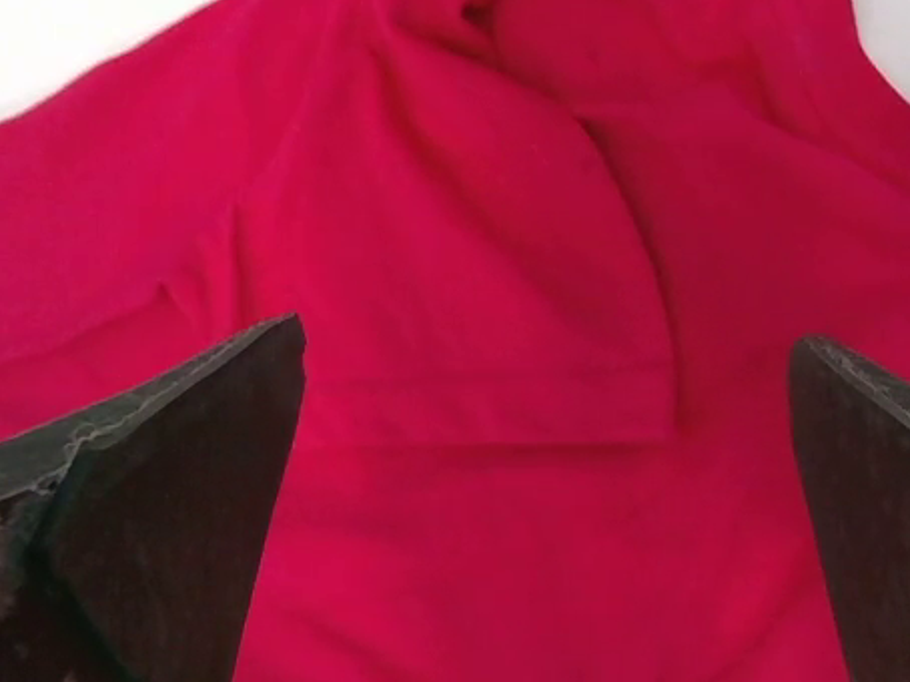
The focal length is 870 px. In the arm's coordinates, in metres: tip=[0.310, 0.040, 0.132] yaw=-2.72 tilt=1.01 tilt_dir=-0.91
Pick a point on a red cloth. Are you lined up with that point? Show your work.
Red cloth: at (526, 139)
Going straight down, the gripper lands at: (689, 341)
Offset right in the picture ≈ -0.047 m
Offset up in the picture ≈ 0.062 m
Picture right, in the arm's axes = (cos(yaw), sin(yaw)) = (cos(-2.72), sin(-2.72)) = (-0.912, -0.409)
Picture up, in the arm's axes = (-sin(yaw), cos(yaw)) = (0.409, -0.912)
Move = offset right × picture right + offset up × picture up = -0.047 × (-0.912, -0.409) + 0.062 × (0.409, -0.912) = (0.068, -0.037) m
New position = tip + move = (0.310, 0.040) + (0.068, -0.037) = (0.378, 0.003) m
Distance to move = √(0.068² + (-0.037)²) = 0.077 m
Lined up (within 0.02 m)? 0.077 ≥ 0.02, so no
